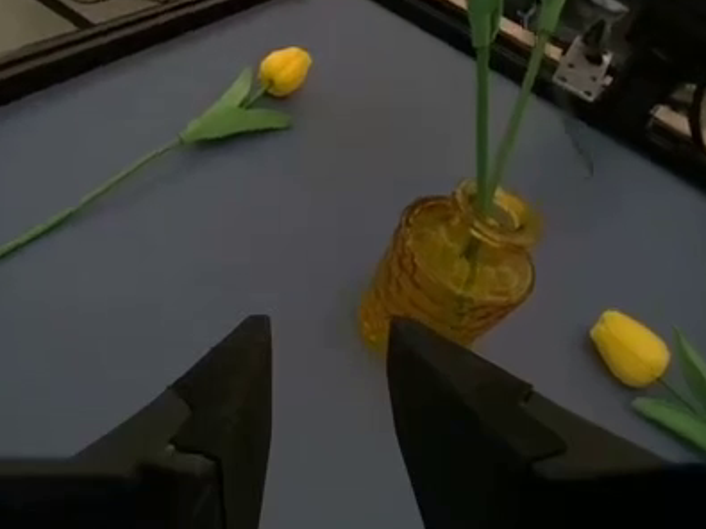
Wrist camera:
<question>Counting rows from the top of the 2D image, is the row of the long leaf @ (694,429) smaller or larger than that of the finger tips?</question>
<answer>larger</answer>
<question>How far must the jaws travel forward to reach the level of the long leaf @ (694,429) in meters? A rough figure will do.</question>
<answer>0.19 metres</answer>
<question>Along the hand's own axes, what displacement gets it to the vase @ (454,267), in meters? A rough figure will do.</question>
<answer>right 0.07 metres; down 0.05 metres; forward 0.16 metres</answer>
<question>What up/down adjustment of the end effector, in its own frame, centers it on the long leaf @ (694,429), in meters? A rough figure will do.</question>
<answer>down 0.17 metres</answer>
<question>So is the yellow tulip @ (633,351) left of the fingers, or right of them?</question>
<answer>right</answer>
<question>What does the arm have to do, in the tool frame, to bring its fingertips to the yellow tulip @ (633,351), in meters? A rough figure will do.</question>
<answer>right 0.21 metres; down 0.13 metres; forward 0.22 metres</answer>
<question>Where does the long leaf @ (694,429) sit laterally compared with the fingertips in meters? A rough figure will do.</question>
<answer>right 0.24 metres</answer>
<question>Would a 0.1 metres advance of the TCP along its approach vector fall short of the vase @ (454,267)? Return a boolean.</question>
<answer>true</answer>
